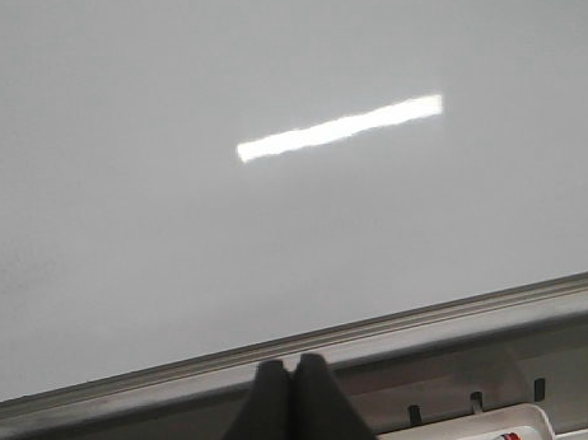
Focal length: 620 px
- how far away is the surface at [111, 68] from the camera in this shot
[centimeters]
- ~29.7 centimeters
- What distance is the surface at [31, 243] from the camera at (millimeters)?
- ~307 millimeters
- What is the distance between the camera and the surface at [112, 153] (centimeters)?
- ~30.0 centimeters
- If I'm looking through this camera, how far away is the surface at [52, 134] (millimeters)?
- ~301 millimeters
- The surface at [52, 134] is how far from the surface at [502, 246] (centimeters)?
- ~22.1 centimeters
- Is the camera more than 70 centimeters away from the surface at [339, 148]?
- No
